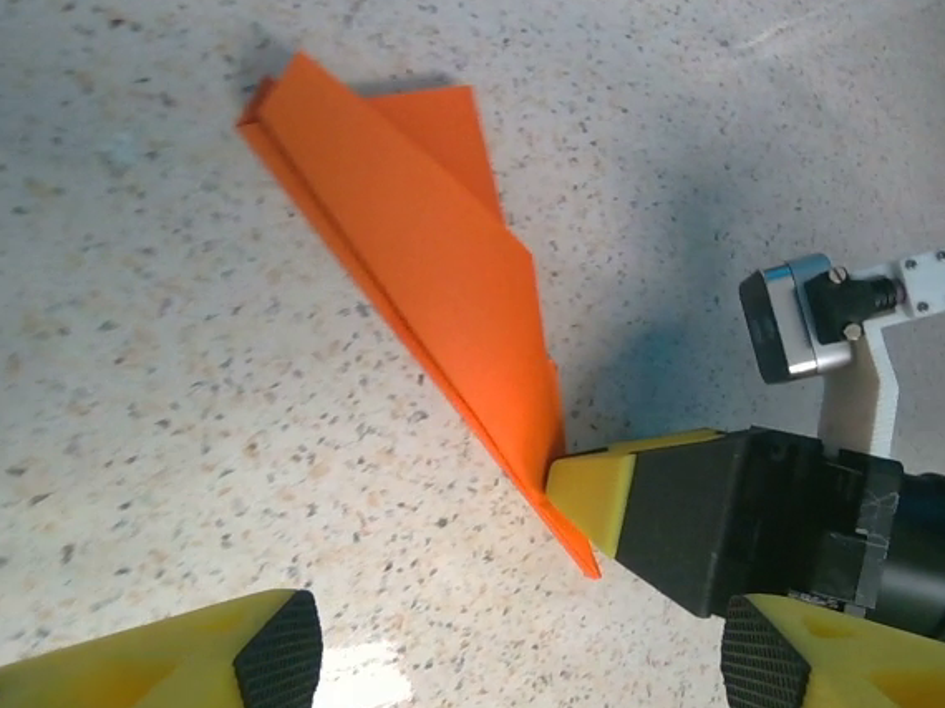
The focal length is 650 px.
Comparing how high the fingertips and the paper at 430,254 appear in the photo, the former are lower.
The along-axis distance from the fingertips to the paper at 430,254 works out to 13 centimeters.
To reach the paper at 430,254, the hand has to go left.
